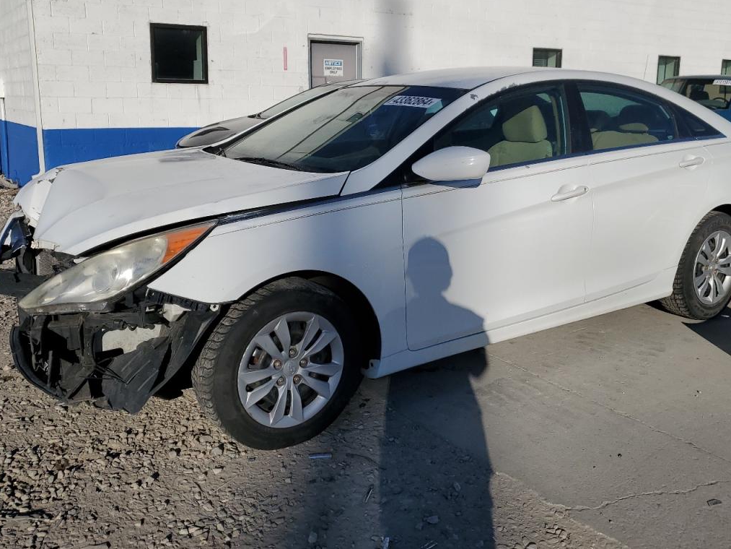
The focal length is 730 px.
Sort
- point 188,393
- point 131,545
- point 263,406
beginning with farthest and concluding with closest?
point 188,393
point 263,406
point 131,545

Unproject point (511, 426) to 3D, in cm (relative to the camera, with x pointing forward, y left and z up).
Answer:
(364, -73, -76)

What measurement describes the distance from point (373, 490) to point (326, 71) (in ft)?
31.5

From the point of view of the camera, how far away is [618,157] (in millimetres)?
4281

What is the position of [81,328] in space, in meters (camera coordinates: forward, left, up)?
(3.10, 1.19, -0.23)

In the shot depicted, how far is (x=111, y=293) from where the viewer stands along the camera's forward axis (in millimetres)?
2970

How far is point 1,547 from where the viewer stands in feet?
9.05

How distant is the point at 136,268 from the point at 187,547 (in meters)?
1.10

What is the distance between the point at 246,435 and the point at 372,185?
1276mm

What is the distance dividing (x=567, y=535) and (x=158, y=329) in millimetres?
1889

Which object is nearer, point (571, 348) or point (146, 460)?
point (146, 460)

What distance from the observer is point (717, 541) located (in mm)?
2746

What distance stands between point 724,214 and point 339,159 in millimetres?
2835

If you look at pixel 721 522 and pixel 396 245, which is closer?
pixel 721 522

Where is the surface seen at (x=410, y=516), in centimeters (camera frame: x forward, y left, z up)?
(292, -18, -97)

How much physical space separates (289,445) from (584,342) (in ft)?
7.47

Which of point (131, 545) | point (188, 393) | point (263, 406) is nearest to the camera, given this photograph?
point (131, 545)

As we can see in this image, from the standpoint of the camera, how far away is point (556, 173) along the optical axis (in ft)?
13.1

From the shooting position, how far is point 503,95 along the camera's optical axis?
3976 millimetres

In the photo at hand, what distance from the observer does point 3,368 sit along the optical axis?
4.38 m

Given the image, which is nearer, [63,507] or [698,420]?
[63,507]

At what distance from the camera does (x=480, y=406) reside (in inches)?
152

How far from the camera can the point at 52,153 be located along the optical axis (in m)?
9.72
